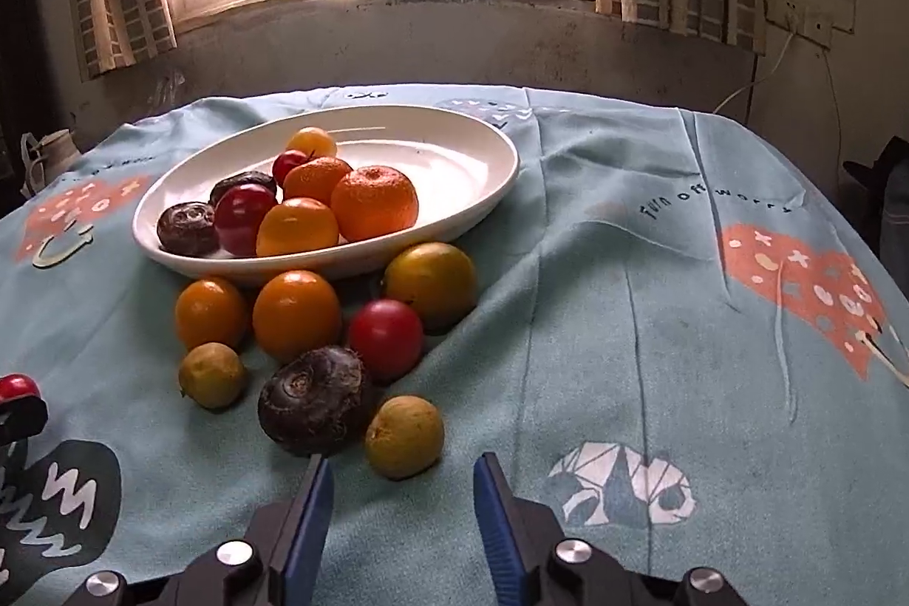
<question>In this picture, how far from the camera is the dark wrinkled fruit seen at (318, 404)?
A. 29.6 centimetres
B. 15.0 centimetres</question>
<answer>B.</answer>
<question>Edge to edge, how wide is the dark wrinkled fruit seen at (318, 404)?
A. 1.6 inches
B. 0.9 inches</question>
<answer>A.</answer>
